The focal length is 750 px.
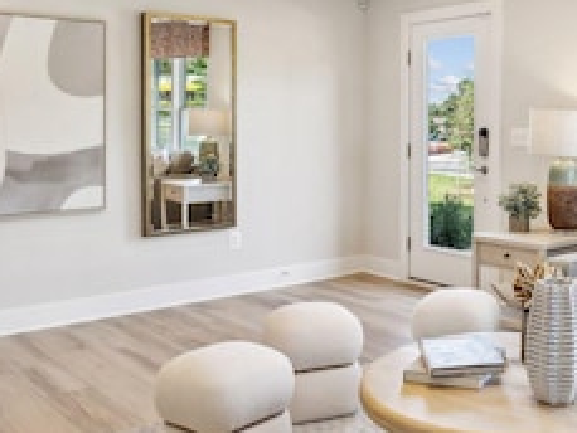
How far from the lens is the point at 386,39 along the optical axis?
593 centimetres

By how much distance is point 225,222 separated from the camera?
223 inches

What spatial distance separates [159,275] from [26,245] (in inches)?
33.5

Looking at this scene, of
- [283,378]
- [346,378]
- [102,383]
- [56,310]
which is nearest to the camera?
[283,378]

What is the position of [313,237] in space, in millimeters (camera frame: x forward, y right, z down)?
(6102, 235, 155)

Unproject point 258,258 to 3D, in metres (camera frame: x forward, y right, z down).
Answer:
(5.86, -0.18, 0.29)

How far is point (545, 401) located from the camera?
205 cm

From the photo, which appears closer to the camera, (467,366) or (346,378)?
(467,366)

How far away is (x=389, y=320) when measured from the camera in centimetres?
483

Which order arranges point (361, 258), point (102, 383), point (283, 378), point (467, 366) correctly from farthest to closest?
point (361, 258) > point (102, 383) > point (283, 378) > point (467, 366)

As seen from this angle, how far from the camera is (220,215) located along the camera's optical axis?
5.64 meters

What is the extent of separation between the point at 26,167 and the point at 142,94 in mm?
817

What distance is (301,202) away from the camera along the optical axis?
19.7 feet

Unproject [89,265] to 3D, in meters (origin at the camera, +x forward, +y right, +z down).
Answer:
(5.26, -1.19, 0.28)

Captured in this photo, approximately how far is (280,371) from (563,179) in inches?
88.3

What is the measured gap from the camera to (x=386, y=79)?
598 cm

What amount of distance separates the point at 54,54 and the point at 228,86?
3.71 feet

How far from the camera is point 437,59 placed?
216 inches

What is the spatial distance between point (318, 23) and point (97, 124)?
184 cm

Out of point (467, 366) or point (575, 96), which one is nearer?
point (467, 366)

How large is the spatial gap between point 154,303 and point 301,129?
1.62 meters

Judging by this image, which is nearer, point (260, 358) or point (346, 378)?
point (260, 358)

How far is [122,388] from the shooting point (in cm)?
395
